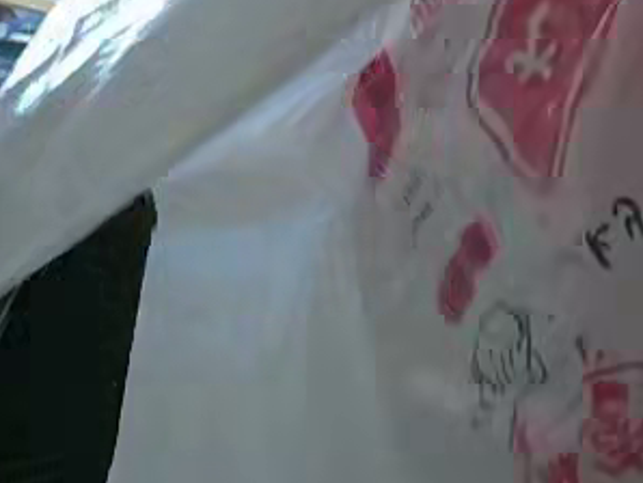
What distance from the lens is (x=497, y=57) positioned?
9.33 inches

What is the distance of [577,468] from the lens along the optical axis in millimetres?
216

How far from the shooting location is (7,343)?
71 millimetres

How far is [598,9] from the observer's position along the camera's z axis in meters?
0.208

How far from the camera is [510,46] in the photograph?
0.234 metres

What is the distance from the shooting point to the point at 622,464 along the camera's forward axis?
0.209 meters

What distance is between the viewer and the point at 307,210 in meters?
0.292
